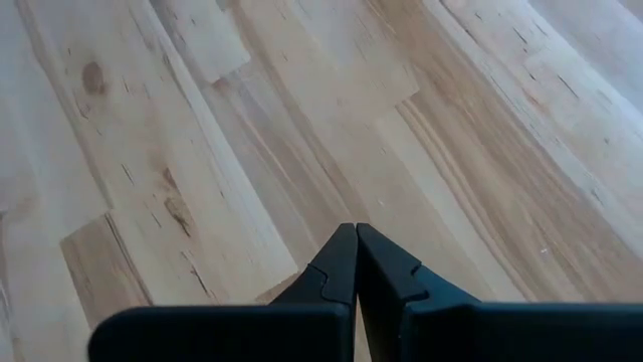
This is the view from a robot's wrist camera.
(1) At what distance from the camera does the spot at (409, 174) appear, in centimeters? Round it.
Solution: 20
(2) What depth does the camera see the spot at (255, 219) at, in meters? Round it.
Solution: 0.21
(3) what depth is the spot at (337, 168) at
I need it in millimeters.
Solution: 208
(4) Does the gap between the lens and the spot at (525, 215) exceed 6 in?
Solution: Yes
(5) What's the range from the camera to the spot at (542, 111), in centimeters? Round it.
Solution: 20
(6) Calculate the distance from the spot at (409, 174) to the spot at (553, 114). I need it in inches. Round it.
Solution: 4
